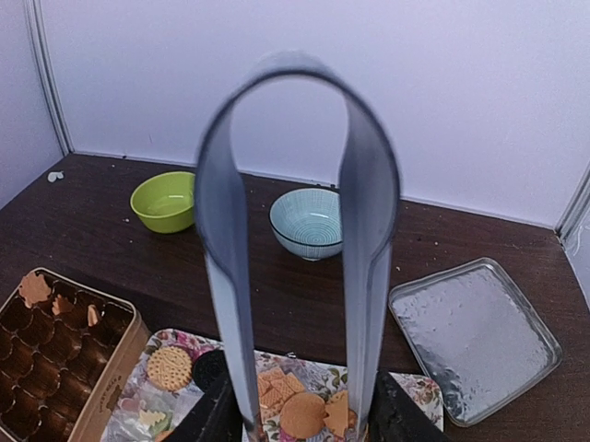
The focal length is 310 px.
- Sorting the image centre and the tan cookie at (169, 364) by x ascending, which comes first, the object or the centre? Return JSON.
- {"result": "the object"}
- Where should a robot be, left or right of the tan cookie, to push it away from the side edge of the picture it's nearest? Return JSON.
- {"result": "left"}
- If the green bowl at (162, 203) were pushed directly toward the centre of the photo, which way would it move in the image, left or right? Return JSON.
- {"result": "right"}
